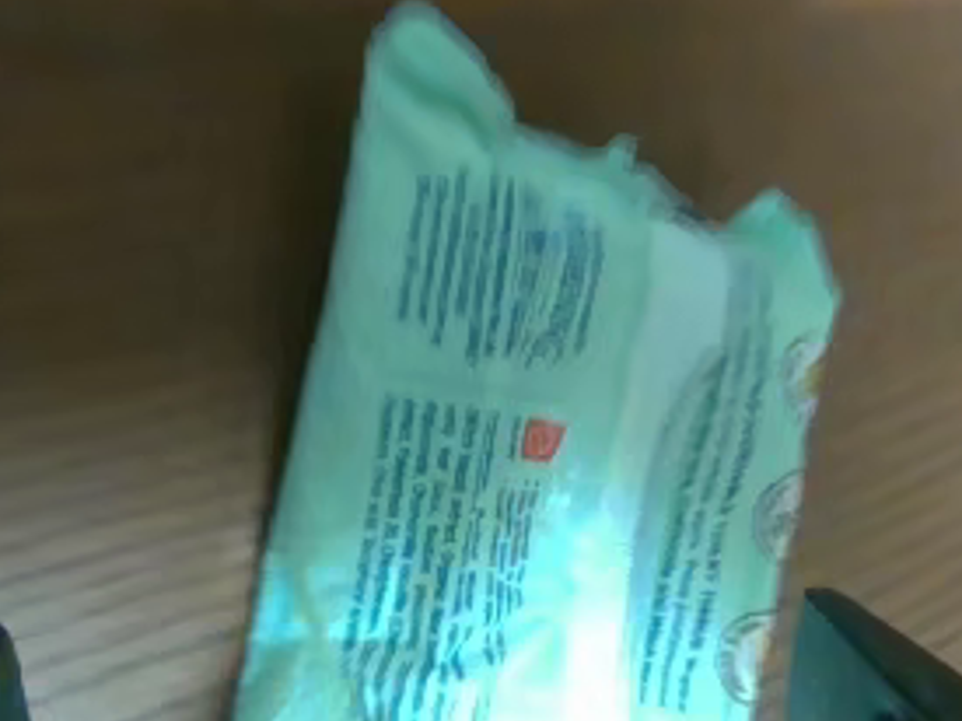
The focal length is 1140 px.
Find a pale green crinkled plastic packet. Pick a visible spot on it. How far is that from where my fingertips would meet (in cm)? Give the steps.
Where the fingertips would meet: at (371, 712), depth ≈ 9.5 cm
Pale green crinkled plastic packet: at (536, 498), depth ≈ 13.6 cm
Forward = object depth − fingertip depth = 13.6 − 9.5 = 4.1 cm
Right of the fingertips ≈ 2.0 cm
Down from the fingertips ≈ -1.0 cm
Straight-line distance = √(forward² + right² + down²) = √(4.1² + 2.0² + (-1.0)²) = 4.7 cm
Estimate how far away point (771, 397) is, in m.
0.150
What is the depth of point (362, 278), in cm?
13.6
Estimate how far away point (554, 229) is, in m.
0.139
